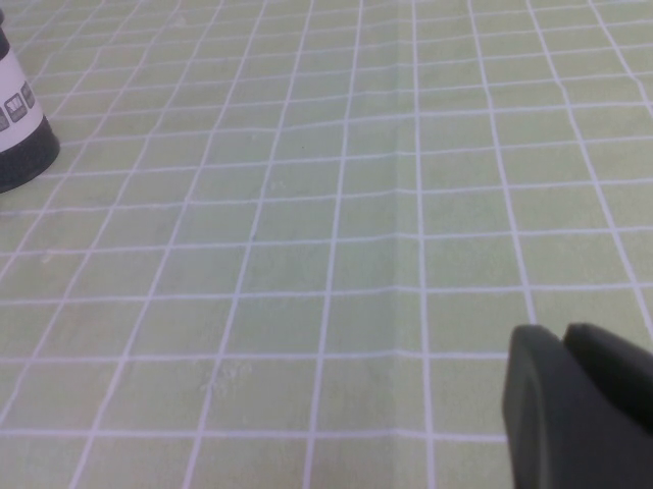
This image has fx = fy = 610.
How much more distant than the spot at (x=572, y=290) is the spot at (x=72, y=158)? No need to be exact. Spell it out.
sixteen centimetres
Let me check the distance from the spot at (x=53, y=223) to the spot at (x=538, y=150). No need to be exact. Spell it out.
thirty centimetres
Distance of the spot at (x=82, y=126) relative to the spot at (x=572, y=290)? No need to be exact. Spell it out.
thirty-seven centimetres
